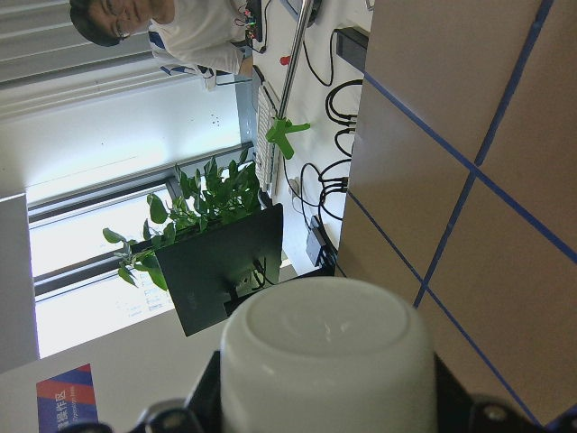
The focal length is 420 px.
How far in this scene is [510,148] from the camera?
43.1cm

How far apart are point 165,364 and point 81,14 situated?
6.180 feet

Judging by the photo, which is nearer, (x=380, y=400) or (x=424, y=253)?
(x=380, y=400)

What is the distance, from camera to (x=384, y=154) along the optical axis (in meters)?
0.647

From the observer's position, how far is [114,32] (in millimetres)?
1277

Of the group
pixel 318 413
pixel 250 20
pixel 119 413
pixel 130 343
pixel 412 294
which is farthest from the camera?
pixel 130 343

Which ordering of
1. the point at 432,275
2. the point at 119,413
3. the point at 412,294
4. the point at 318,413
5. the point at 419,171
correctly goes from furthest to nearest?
the point at 119,413
the point at 412,294
the point at 432,275
the point at 419,171
the point at 318,413

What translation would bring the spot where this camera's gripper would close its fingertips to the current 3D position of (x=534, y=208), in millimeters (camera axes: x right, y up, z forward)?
(237, 66, 268)

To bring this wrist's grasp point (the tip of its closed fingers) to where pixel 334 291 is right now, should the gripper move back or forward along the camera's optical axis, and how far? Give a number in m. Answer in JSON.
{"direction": "back", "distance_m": 0.037}

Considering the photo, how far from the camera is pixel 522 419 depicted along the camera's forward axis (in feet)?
0.347

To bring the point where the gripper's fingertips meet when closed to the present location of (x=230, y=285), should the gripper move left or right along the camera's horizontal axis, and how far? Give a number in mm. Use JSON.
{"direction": "left", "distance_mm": 176}

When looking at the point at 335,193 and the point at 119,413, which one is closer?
the point at 335,193

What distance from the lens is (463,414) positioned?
11.1 centimetres

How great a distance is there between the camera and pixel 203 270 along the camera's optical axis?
104.1 centimetres

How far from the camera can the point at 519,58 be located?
38.8 cm

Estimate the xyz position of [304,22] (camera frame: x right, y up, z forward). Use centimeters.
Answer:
(2.6, 36.4, 78.6)

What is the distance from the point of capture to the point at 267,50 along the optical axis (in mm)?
1144

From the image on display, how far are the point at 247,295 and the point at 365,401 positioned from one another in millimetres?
1125

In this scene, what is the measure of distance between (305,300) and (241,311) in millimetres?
18

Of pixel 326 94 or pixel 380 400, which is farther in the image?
pixel 326 94

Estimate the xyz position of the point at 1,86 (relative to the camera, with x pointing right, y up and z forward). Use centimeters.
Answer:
(-207.8, 93.8, 299.3)

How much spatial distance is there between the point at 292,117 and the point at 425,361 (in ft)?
3.490

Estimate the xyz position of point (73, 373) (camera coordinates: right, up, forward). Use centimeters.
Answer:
(-125.6, -90.6, 242.0)

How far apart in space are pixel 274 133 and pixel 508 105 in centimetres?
65.3

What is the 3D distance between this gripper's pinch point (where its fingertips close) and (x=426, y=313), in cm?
57.3

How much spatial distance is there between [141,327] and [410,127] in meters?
2.423

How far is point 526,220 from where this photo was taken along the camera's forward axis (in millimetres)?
440
